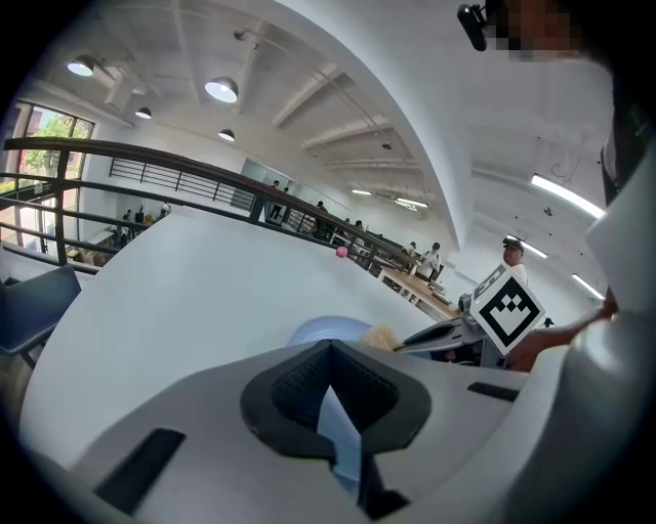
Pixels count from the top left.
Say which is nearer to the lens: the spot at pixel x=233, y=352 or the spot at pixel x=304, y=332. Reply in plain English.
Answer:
Between the spot at pixel x=233, y=352 and the spot at pixel x=304, y=332, the one that comes first in depth is the spot at pixel x=233, y=352.
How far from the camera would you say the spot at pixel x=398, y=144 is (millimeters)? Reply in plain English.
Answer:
The estimated depth of the spot at pixel x=398, y=144 from the camera is 3004mm.
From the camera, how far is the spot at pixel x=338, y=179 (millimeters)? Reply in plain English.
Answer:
The spot at pixel x=338, y=179 is at a depth of 6081mm.
